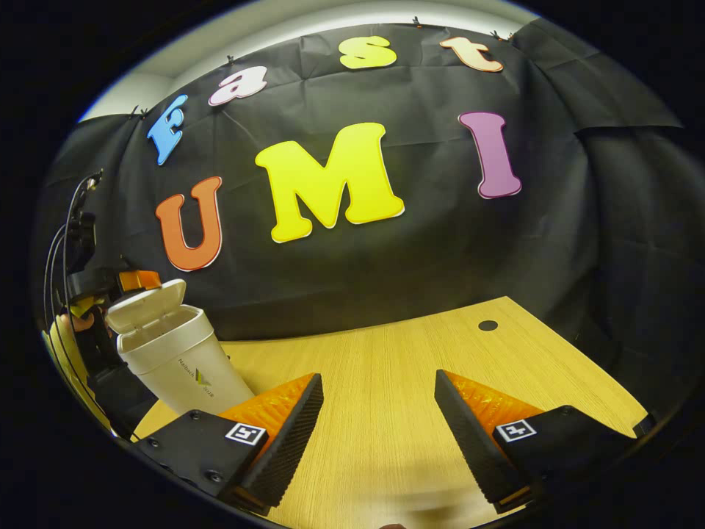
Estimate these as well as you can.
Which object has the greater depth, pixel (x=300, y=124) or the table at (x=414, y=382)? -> pixel (x=300, y=124)
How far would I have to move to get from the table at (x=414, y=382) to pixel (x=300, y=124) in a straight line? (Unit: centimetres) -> 81.6
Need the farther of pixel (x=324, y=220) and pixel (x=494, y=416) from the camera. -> pixel (x=324, y=220)
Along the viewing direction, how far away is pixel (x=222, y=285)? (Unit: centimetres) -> 68.5
